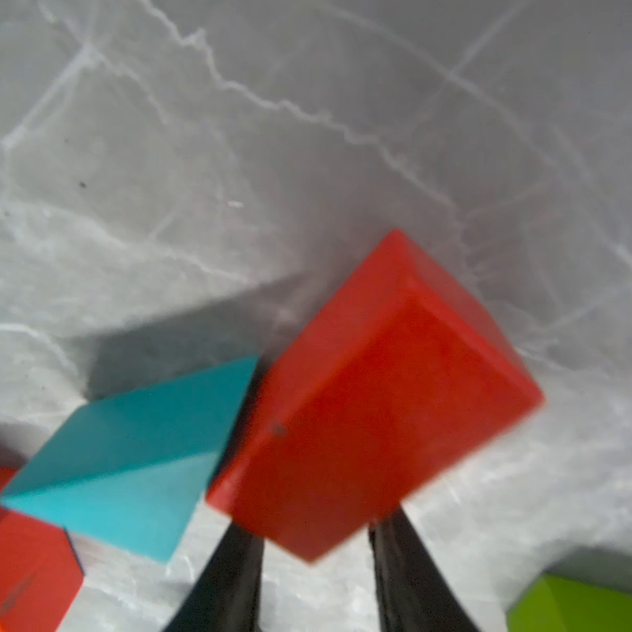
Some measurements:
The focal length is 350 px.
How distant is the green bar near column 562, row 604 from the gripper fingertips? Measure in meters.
About 0.090 meters.

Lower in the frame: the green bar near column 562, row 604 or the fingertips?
The green bar near column 562, row 604.

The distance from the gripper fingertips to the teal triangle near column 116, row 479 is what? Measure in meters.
About 0.049 meters.

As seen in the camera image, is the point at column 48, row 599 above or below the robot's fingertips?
Below.

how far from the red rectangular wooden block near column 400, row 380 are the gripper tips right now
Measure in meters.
About 0.058 meters.

